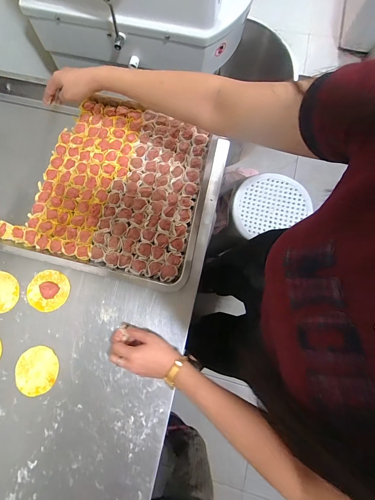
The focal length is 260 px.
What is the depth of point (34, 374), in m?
0.51
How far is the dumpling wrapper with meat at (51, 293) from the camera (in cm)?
53.9
